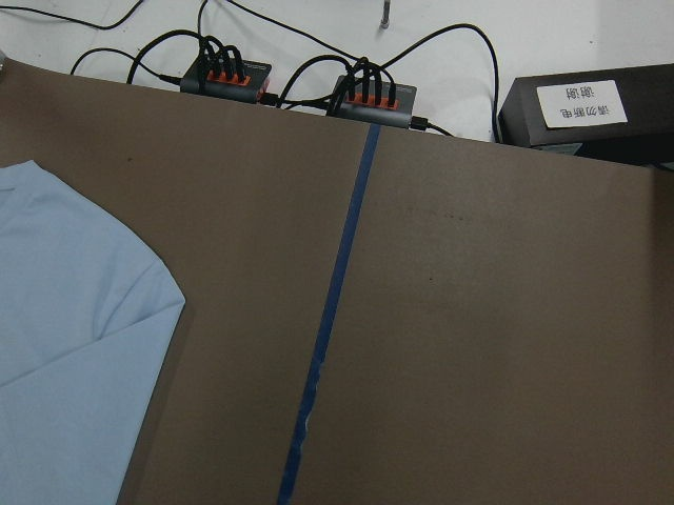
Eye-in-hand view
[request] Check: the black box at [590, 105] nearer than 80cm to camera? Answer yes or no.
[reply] yes
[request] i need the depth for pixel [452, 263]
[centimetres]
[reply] The camera is 40.7cm from pixel [452, 263].
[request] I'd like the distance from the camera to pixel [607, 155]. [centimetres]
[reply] Depth: 49.4cm.
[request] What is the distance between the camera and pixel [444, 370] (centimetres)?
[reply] About 38.1cm from the camera.
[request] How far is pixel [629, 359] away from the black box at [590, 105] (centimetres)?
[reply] Around 25.3cm, point to point.
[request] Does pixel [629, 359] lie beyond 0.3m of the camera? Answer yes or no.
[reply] yes
